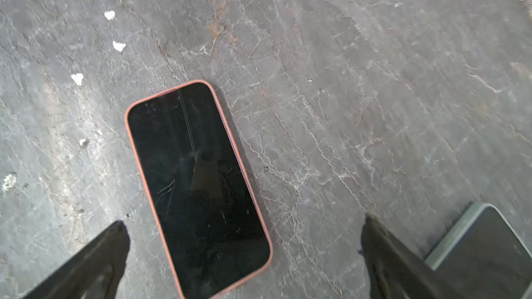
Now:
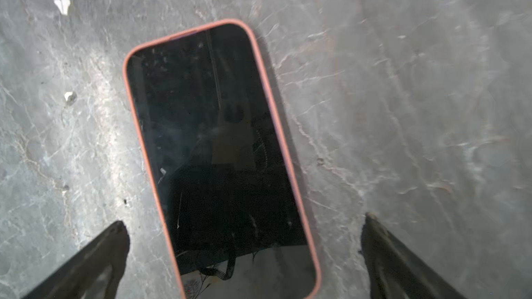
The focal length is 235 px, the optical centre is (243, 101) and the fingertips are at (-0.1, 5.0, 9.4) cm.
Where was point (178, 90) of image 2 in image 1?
[164, 129]
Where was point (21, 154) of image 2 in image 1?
[45, 189]
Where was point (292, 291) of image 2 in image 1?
[255, 264]
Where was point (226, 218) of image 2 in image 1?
[204, 215]
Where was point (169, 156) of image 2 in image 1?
[160, 176]
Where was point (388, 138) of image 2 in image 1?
[309, 147]
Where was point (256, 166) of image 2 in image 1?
[222, 177]
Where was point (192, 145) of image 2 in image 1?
[176, 166]
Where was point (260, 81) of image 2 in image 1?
[220, 118]
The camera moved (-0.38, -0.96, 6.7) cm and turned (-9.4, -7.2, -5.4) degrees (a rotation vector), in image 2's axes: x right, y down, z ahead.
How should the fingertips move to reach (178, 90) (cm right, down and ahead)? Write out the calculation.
Match in image 1: (164, 129)
Lens distortion: small
Corrected for the turn = (164, 129) rotated by (9.4, 7.2, 5.4) degrees = (196, 84)
Disparity in x = 196 - 178 = 18 px
Pixels from centre = 196 - 243 = -47 px
Depth = (focal length × move right - pixels from centre × move ahead) / disparity = (235 × (-0.38) - (-47) × 6.7) / 18 = (-89.3 - (-314.9)) / 18 = 225.6 / 18 = 12.5 cm
Right of the camera = (x - centre x) × depth / focal length = (178 - 243) × 12.5 / 235 = -3.5 cm
Down from the camera = (y - centre y) × depth / focal length = (90 - 101) × 12.5 / 235 = -0.6 cm
From the fingertips = (right, down, depth) - fingertips = (-3.5, -0.6, 12.5) - (-0.1, 5.0, 9.4) = (-3.4, -5.6, 3.1) cm
If I closed now, would that point be between the fingertips? no
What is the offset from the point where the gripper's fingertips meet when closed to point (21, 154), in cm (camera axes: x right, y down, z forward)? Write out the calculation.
Match in image 1: (45, 189)
Lens distortion: small
Corrected for the turn = (45, 189) rotated by (9.4, 7.2, 5.4) degrees = (92, 126)
Disparity in x = 92 - 21 = 71 px
Pixels from centre = 92 - 243 = -151 px
Depth = (focal length × move right - pixels from centre × move ahead) / disparity = (235 × (-0.38) - (-151) × 6.7) / 71 = (-89.3 - (-1011.7)) / 71 = 922.4 / 71 = 13.0 cm
Right of the camera ≈ -12.4 cm
Down from the camera ≈ 2.8 cm
From the fingertips = (right, down, depth) - fingertips = (-12.4, 2.8, 13.0) - (-0.1, 5.0, 9.4) = (-12.3, -2.2, 3.6) cm
If I closed now, would that point be between the fingertips? no
